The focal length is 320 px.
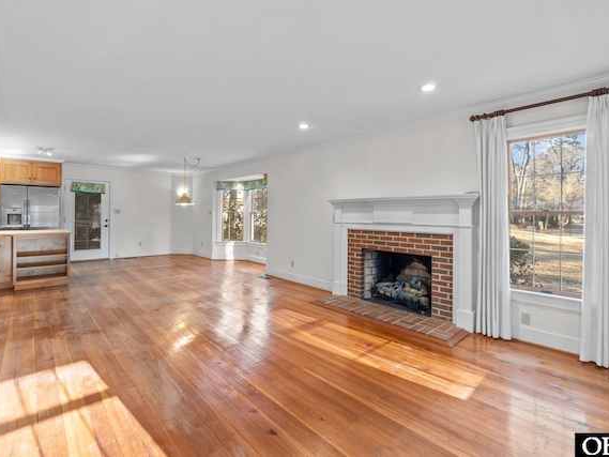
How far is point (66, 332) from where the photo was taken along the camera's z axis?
3.47 metres

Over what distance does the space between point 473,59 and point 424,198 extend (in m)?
1.61

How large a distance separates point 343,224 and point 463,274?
1925 millimetres

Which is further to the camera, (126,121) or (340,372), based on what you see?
(126,121)

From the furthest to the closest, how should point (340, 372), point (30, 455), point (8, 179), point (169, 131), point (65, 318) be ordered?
1. point (8, 179)
2. point (169, 131)
3. point (65, 318)
4. point (340, 372)
5. point (30, 455)

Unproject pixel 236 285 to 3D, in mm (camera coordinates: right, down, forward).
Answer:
(-1242, 1035, 5812)

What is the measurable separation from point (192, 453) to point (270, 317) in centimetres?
232

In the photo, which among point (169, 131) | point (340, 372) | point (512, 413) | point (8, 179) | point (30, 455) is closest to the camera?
point (30, 455)

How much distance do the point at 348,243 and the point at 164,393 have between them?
10.6ft

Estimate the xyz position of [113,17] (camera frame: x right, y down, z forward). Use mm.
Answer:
(-1233, -1368, 2088)

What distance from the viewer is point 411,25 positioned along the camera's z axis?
209 cm

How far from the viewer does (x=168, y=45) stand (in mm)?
2411

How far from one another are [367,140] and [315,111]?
48.7 inches

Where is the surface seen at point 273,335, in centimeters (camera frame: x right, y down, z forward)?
(-33, 114, 339)

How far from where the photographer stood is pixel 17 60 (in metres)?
2.69

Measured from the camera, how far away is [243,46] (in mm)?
2396

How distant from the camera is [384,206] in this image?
14.1 feet

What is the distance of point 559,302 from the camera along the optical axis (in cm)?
299

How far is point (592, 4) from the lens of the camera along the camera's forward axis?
6.09 ft

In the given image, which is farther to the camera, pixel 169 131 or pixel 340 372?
pixel 169 131

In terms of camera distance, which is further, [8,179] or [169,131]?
[8,179]

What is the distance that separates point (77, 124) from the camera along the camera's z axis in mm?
4547

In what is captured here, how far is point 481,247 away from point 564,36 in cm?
199
